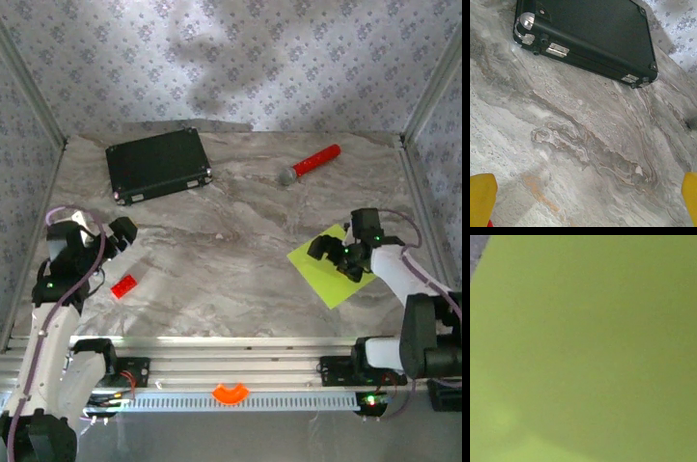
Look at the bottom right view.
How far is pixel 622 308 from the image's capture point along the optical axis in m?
0.118

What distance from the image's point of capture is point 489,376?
5.73 inches

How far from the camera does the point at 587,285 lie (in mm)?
122

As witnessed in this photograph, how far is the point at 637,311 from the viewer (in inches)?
4.56

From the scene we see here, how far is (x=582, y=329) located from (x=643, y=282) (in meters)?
0.025

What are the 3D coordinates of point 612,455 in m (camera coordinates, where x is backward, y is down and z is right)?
(-0.128, 0.037, 0.010)

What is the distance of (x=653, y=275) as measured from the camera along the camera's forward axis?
112 millimetres

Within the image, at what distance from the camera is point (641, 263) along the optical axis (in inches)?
4.45

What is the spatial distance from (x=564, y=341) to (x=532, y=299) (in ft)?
0.061

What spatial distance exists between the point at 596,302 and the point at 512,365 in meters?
0.042

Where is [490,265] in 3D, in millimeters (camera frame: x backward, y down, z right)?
(-136, -29, -33)

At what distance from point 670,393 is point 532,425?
0.180 feet

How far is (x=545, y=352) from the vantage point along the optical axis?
0.133m

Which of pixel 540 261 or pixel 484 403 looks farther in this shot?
pixel 484 403

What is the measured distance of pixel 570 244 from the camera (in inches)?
4.80

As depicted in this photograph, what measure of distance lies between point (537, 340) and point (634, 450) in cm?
5.1

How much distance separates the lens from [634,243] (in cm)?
11.3

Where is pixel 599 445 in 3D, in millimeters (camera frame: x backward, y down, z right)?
(-130, 34, 6)
